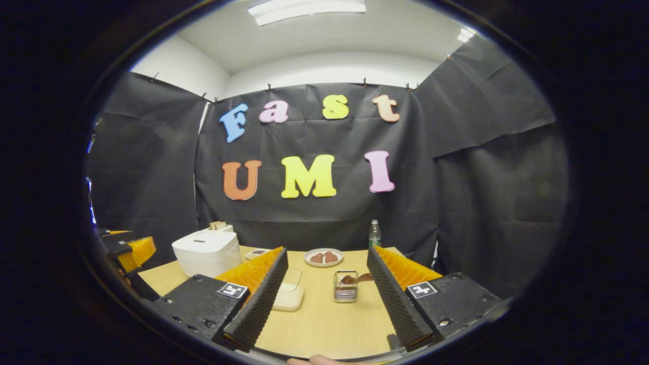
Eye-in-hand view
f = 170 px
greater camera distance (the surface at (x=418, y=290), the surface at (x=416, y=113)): The surface at (x=416, y=113).
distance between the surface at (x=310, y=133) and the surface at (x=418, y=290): 1141 mm.
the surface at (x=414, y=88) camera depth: 1133 mm.
